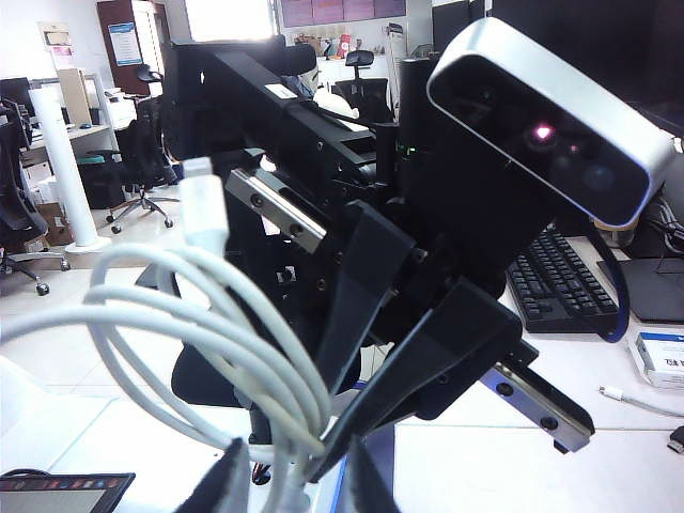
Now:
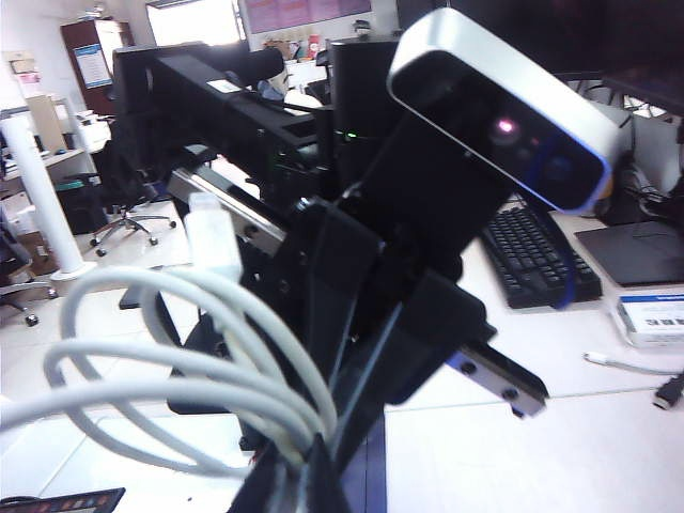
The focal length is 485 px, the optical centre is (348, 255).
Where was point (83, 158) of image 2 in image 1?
[107, 135]
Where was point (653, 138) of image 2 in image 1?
[683, 173]
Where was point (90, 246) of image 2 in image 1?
[106, 222]
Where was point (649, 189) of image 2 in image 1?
[675, 225]
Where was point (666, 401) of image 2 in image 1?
[680, 444]
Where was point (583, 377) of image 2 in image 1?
[597, 411]
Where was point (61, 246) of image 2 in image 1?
[78, 219]
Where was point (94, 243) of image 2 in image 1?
[110, 219]
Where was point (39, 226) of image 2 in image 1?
[58, 197]
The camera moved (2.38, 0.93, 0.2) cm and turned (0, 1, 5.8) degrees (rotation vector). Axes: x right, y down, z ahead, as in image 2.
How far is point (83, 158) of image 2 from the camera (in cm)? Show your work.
In image 1: (107, 135)
Lens distortion: small
Corrected for the turn = (107, 135) rotated by (0, -1, -5.8) degrees = (85, 160)
Parallax in x = 85 - 83 = 2 px, too small to triangulate
Depth ≈ 400.0 cm
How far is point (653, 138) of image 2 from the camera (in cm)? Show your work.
In image 1: (683, 173)
Lens distortion: small
Corrected for the turn = (683, 173) rotated by (0, -1, -5.8) degrees = (661, 141)
Parallax in x = 661 - 653 = 8 px, too small to triangulate
Depth ≈ 103.8 cm
